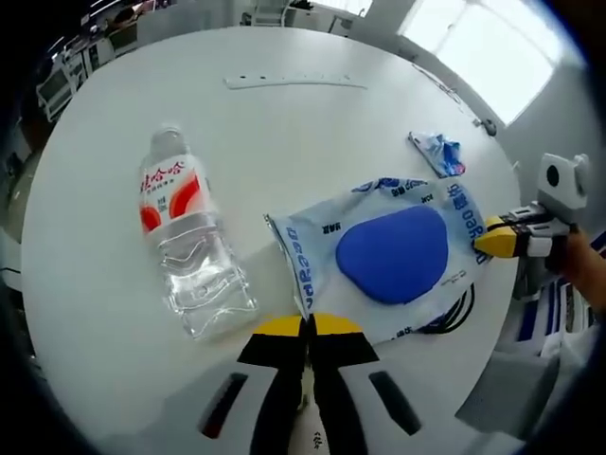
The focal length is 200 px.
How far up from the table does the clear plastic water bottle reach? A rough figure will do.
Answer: 55 millimetres
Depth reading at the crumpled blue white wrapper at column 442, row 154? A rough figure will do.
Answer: 293 millimetres
